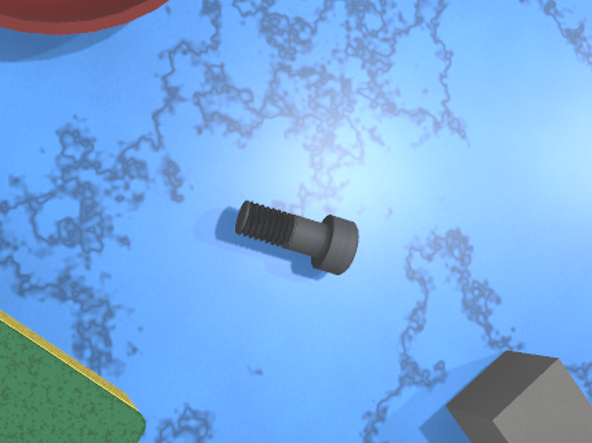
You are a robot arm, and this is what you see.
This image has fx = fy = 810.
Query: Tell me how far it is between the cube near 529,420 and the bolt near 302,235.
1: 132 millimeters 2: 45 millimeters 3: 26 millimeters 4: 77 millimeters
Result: 4: 77 millimeters
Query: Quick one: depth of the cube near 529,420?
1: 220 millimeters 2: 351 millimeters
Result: 1: 220 millimeters
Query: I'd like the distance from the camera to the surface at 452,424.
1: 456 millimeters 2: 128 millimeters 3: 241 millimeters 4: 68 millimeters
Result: 3: 241 millimeters
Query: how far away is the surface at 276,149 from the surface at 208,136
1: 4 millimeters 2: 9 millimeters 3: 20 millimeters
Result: 3: 20 millimeters
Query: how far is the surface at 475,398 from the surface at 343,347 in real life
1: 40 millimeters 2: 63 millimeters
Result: 1: 40 millimeters
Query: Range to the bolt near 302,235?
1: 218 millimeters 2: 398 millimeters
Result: 1: 218 millimeters
